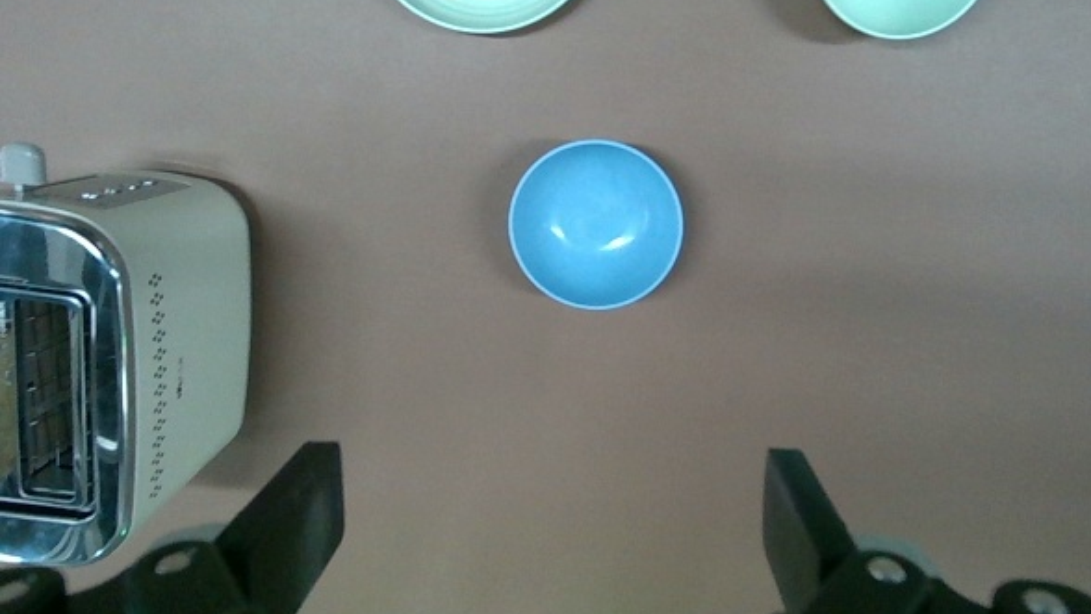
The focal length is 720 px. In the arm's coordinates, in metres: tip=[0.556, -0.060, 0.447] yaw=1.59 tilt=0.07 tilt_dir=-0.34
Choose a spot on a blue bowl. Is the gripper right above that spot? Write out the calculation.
Blue bowl: pixel (596, 217)
Where the gripper would land: (600, 209)
Error right in the image ≈ -0.003 m
Error up in the image ≈ -0.007 m
Image right, in the arm's axes = (cos(yaw), sin(yaw)) = (cos(1.59), sin(1.59)) = (-0.019, 1.000)
Image up, in the arm's axes = (-sin(yaw), cos(yaw)) = (-1.000, -0.019)
Move = error right * image right + error up * image up = -0.003 * (-0.019, 1.000) + (-0.007) * (-1.000, -0.019) = (0.007, -0.003) m
Goal = tip + move = (0.556, -0.060) + (0.007, -0.003) = (0.563, -0.063) m
Length of the move = sqrt(0.007^2 + (-0.003)^2) = 0.008 m
Lined up (within 0.02 m)? 0.008 < 0.02, so yes
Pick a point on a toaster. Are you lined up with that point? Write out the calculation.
Toaster: pixel (125, 268)
Where the gripper would land: (600, 209)
Error right in the image ≈ -0.298 m
Error up in the image ≈ -0.008 m
Image right, in the arm's axes = (cos(yaw), sin(yaw)) = (cos(1.59), sin(1.59)) = (-0.019, 1.000)
Image up, in the arm's axes = (-sin(yaw), cos(yaw)) = (-1.000, -0.019)
Move = error right * image right + error up * image up = -0.298 * (-0.019, 1.000) + (-0.008) * (-1.000, -0.019) = (0.014, -0.298) m
Goal = tip + move = (0.556, -0.060) + (0.014, -0.298) = (0.570, -0.358) m
Length of the move = sqrt(0.014^2 + (-0.298)^2) = 0.298 m
Lined up (within 0.02 m)? 0.298 >= 0.02, so no
